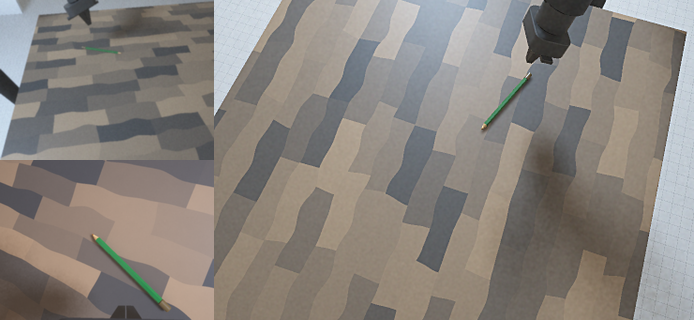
[request] From the camera's point of view, is pixel 33,315 or the pencil located at 133,274 farther away?
[reply] Pixel 33,315 is deeper.
[request] From the camera's point of view, is pixel 200,189 or pixel 97,295 farther away?
[reply] Pixel 97,295 is deeper.
[request] From the camera's point of view, is pixel 212,225 or pixel 139,169 farther away?
[reply] Pixel 139,169 is deeper.
[request] From the camera's point of view, is pixel 155,306 or pixel 10,208 farther away?
[reply] Pixel 10,208 is deeper.
[request] How far apart are pixel 212,225 and pixel 97,295 in real space, point to point, in centimetres?
[reply] About 18.5 cm apart.
[request] How much is the distance from pixel 139,169 to the pencil located at 133,274, in centimetres?
[reply] It's about 15.4 cm.
[request] In three-dimensional space, how far apart are pixel 200,189 and pixel 33,315, in centimetres?
[reply] 31.6 cm
